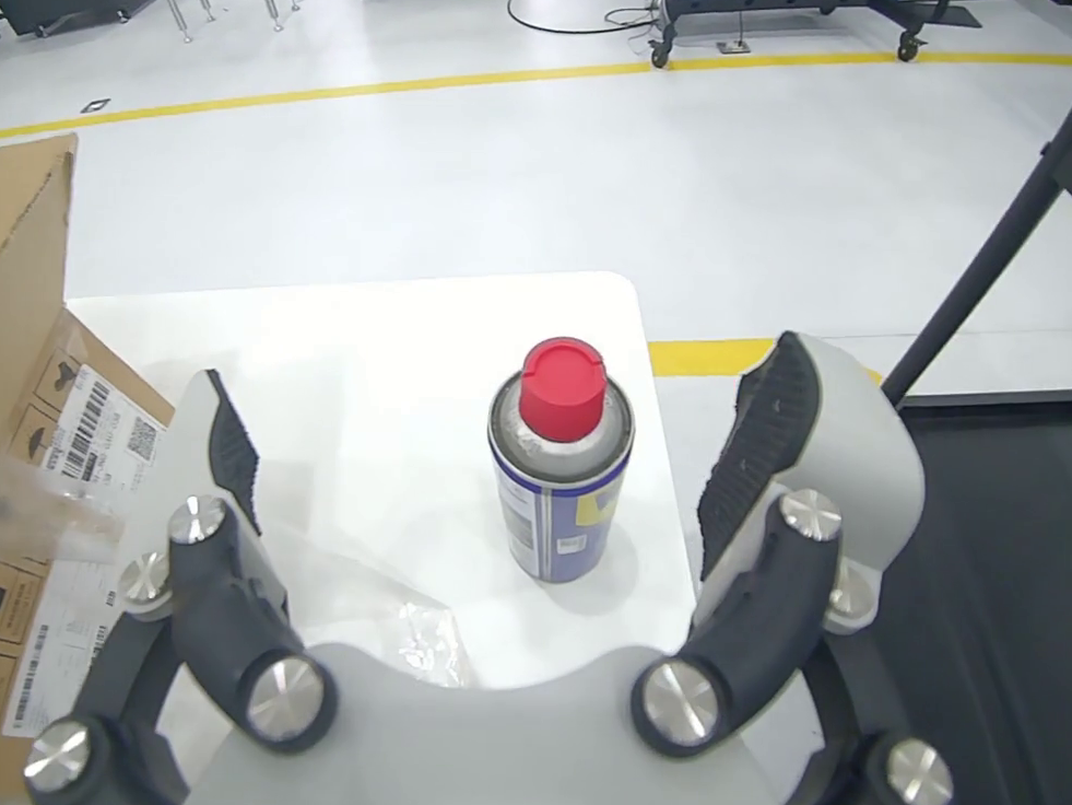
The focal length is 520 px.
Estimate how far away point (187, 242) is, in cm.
167.1
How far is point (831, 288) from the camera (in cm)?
125.1
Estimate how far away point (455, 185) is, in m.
1.685
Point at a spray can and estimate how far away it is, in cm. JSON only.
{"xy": [560, 420], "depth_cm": 20.0}
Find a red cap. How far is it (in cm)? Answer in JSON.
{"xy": [564, 375], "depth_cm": 19.9}
